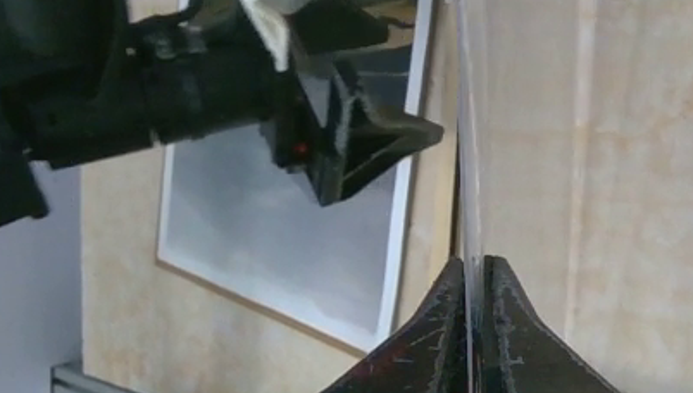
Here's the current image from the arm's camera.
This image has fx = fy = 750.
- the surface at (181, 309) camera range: 74.4 centimeters
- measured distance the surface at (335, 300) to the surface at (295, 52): 27.2 centimeters
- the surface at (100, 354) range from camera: 85.4 centimeters
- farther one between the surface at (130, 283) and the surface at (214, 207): the surface at (130, 283)
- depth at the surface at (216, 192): 69.3 centimeters
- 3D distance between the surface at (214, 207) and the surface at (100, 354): 26.2 centimeters
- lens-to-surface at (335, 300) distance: 59.0 centimeters
